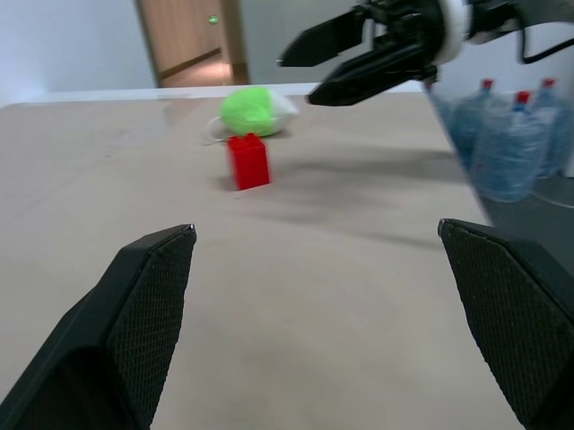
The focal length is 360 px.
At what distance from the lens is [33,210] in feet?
1.032

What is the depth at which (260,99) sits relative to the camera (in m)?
0.402

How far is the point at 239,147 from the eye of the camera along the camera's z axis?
302mm

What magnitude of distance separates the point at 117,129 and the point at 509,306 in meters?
0.529

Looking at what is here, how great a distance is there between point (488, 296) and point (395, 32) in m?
0.232

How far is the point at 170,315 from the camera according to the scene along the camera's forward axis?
8.0cm

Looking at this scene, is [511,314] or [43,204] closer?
[511,314]

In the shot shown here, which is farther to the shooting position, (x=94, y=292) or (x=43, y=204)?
(x=43, y=204)

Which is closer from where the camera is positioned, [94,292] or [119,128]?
[94,292]

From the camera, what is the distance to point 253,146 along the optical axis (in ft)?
0.987

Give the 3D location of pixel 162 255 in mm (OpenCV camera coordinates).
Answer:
(-27, 9, 78)

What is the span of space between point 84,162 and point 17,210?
103mm

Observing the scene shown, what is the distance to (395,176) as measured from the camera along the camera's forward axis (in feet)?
1.034

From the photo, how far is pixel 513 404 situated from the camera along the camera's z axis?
0.227ft

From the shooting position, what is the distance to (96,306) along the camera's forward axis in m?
0.061

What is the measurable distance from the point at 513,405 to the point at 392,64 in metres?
0.226

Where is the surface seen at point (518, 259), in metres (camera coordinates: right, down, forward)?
(0.046, 0.009, 0.069)

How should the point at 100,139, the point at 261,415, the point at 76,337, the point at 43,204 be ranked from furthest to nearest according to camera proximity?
the point at 100,139
the point at 43,204
the point at 261,415
the point at 76,337

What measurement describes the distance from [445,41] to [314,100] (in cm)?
10.0

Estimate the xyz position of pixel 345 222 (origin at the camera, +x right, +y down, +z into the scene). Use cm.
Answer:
(4.3, 0.6, 25.9)

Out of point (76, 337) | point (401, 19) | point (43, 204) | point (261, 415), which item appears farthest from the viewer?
point (43, 204)

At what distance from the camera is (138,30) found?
40.41 inches

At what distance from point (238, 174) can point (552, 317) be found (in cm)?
26.6
